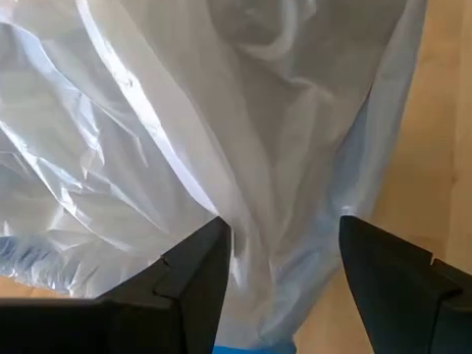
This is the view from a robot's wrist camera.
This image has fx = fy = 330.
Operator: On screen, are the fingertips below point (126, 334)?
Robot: No.
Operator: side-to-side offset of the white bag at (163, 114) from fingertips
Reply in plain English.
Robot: Estimate: 4.0 centimetres to the left.
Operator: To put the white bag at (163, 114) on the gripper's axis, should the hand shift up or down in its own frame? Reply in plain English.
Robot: Shift up.
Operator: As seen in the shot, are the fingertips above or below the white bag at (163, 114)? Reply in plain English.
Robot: The fingertips appear below the white bag at (163, 114) in the shot.
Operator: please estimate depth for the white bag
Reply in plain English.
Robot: That's 11.1 centimetres.
